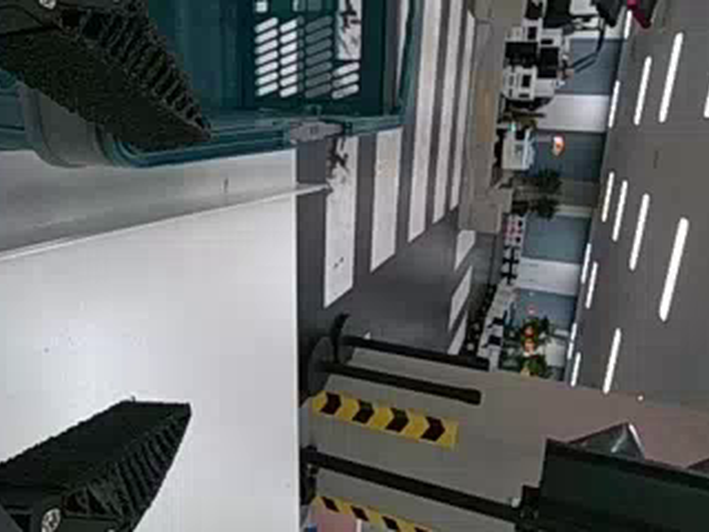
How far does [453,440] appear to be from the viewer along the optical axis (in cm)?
234.7

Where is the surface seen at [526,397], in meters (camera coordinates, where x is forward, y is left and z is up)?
(2.704, -0.980, -0.753)

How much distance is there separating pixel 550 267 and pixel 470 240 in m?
5.22

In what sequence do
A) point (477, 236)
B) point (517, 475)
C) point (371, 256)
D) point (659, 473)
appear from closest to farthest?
1. point (659, 473)
2. point (517, 475)
3. point (371, 256)
4. point (477, 236)

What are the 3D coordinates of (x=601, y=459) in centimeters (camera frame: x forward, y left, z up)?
(150.3, -79.1, -62.1)

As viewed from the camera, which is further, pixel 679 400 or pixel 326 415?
pixel 679 400

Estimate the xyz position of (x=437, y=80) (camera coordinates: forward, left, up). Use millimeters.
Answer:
(3815, -668, 1485)

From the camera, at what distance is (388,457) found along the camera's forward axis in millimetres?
2595

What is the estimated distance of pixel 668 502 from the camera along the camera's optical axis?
1416mm

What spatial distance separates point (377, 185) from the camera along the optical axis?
9.678 feet

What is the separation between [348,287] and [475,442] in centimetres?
106.6

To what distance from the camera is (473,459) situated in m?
2.40

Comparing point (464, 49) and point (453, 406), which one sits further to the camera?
point (464, 49)

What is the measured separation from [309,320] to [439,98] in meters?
2.52

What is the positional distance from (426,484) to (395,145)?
7.021ft

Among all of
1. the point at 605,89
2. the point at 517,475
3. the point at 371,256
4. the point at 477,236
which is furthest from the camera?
the point at 605,89

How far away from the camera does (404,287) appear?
3.88m

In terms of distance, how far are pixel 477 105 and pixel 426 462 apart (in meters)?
4.34

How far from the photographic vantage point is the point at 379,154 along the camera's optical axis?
289.1cm

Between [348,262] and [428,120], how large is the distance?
1664mm

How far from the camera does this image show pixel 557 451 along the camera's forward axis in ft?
5.13

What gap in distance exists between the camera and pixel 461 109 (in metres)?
4.86

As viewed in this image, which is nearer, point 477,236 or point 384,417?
point 384,417
